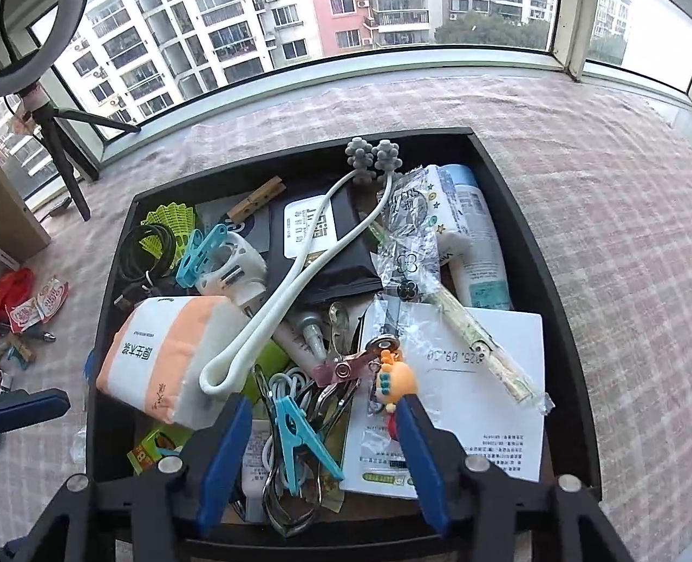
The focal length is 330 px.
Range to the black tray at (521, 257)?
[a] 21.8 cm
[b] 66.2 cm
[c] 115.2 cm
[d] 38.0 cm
a
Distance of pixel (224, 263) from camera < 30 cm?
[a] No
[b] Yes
b
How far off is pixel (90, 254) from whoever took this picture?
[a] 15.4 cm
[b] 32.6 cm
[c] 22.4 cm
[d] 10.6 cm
b
